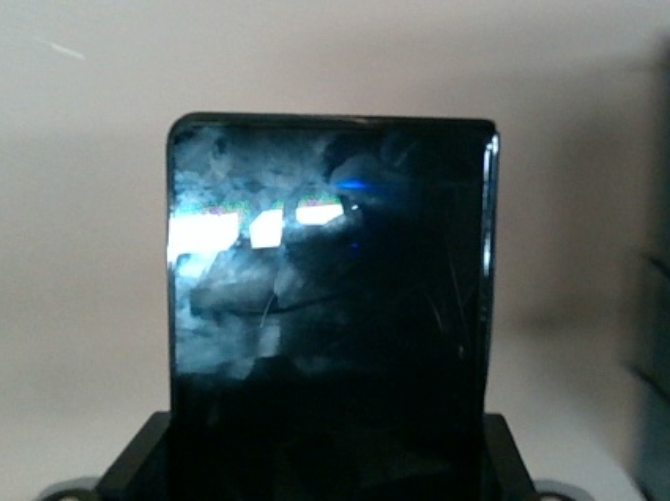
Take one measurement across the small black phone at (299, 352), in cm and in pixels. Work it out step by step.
Real size ≈ 7.6 cm
Opposite edges: (171, 352), (487, 352)
Size in the image = 487 − 171 = 316 px
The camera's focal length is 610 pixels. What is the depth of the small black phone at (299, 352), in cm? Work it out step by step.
Depth = focal length × real size ÷ size in the image = 610 × 7.6 ÷ 316 = 14.7 cm
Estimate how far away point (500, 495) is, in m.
0.121
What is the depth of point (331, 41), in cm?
32.0
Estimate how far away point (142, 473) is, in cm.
12.9
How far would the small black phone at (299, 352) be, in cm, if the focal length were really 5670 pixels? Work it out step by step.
Depth = focal length × real size ÷ size in the image = 5670 × 7.6 ÷ 316 = 136.4 cm
